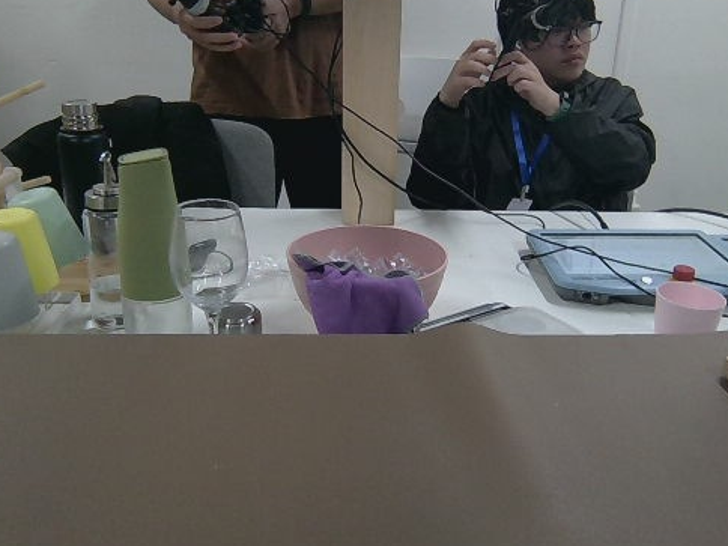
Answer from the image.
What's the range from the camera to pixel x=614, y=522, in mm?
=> 428 millimeters
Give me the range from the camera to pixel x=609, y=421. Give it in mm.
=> 525 millimeters
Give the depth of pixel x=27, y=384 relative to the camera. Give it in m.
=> 0.555 meters
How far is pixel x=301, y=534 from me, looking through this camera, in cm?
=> 41.5 centimeters
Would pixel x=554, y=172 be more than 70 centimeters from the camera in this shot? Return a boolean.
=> True
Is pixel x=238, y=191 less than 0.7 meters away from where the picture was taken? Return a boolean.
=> False
